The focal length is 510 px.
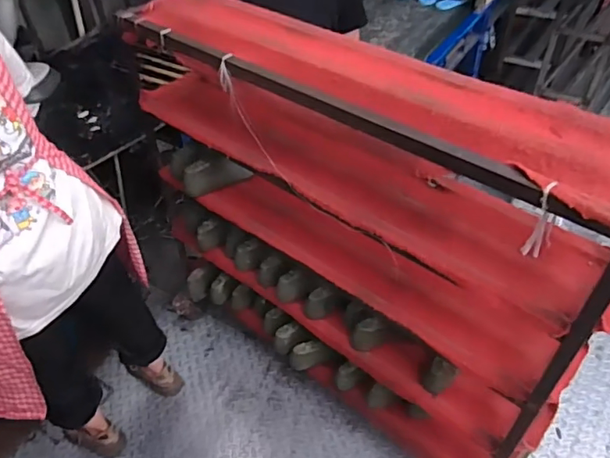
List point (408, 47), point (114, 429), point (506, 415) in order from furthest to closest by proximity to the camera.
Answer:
point (408, 47)
point (114, 429)
point (506, 415)

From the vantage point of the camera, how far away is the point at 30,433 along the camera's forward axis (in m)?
1.582

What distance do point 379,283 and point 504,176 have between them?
17.75 inches

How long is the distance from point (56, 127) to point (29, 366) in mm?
917

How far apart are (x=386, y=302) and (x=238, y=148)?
1.582ft

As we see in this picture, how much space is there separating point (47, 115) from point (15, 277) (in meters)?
0.992

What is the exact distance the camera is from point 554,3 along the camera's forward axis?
8.136 ft

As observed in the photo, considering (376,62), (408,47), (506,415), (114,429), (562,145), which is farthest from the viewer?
(408,47)

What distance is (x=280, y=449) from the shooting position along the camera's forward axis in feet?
5.075

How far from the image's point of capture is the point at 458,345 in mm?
1079

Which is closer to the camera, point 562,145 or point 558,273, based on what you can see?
point 562,145

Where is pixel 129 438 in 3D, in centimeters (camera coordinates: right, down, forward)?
(-56.8, 67.9, 157.3)

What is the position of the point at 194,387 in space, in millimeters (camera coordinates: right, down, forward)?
(-379, 547, 1701)

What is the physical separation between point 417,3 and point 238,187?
1332 millimetres

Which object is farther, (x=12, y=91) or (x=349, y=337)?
(x=349, y=337)

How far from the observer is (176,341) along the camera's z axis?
184.4 centimetres

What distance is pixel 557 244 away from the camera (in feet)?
3.199

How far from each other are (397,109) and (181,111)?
0.643 metres

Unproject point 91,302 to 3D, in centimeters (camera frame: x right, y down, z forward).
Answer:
(-55.1, 19.3, 129.1)

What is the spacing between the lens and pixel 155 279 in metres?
2.023

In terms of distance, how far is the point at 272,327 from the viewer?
1.568 metres

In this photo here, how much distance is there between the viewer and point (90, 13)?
7.325 feet

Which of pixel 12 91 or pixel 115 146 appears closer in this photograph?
pixel 12 91
